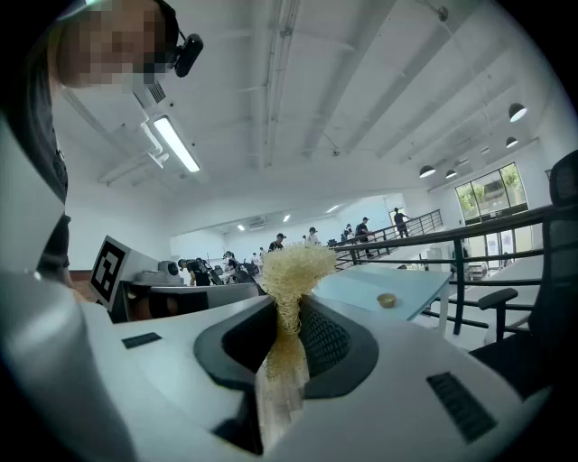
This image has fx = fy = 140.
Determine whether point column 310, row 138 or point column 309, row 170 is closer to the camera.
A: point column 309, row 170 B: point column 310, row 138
B
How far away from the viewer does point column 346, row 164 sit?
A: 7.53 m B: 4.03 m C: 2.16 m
B
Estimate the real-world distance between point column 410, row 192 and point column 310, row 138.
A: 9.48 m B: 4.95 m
B
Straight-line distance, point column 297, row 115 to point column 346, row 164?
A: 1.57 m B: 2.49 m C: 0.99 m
B
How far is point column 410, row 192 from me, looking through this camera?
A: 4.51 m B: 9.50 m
A
